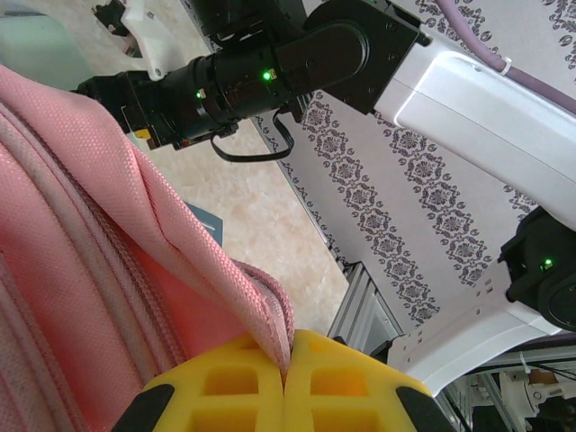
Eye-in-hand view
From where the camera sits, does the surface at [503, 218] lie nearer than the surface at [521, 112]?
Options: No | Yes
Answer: No
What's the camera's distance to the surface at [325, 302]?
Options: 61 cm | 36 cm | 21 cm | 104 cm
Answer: 61 cm
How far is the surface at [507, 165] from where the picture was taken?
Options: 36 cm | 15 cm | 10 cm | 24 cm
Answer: 24 cm
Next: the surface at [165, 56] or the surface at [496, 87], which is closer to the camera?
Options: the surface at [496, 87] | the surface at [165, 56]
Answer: the surface at [496, 87]
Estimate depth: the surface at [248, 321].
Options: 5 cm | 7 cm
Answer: 7 cm
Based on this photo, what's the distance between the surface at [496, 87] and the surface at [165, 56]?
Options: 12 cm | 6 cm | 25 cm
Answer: 25 cm
